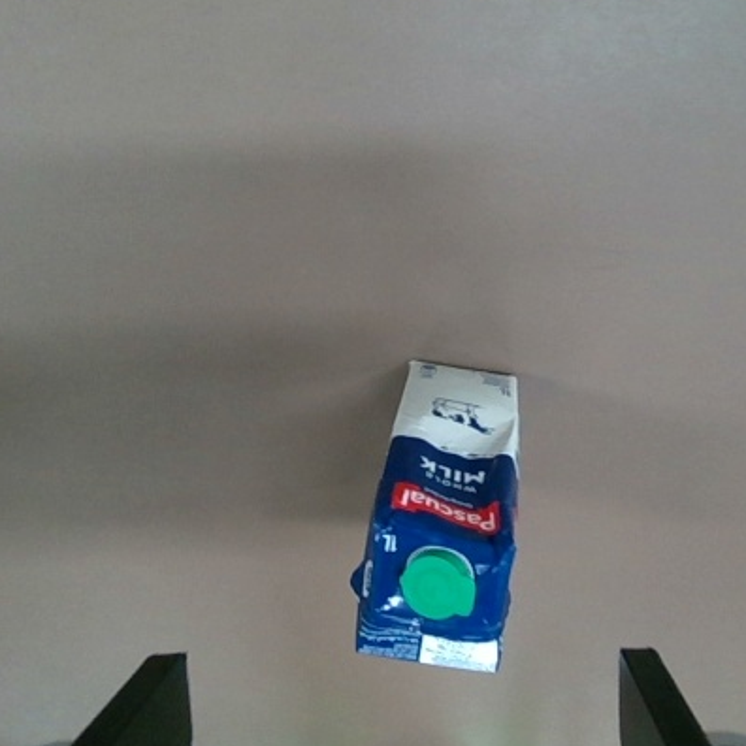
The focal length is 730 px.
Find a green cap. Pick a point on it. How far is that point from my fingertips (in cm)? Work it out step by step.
Where the fingertips would meet: at (404, 662), depth ≈ 16.4 cm
Green cap: at (437, 583), depth ≈ 33.4 cm
Forward = object depth - fingertip depth = 33.4 - 16.4 = 17.0 cm
Right of the fingertips ≈ 0.4 cm
Down from the fingertips ≈ 2.5 cm
Distance = √(forward² + right² + down²) = √(17.0² + 0.4² + 2.5²) = 17.2 cm
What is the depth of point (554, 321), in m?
0.496
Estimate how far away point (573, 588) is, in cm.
58.3
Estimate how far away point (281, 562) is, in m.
0.579
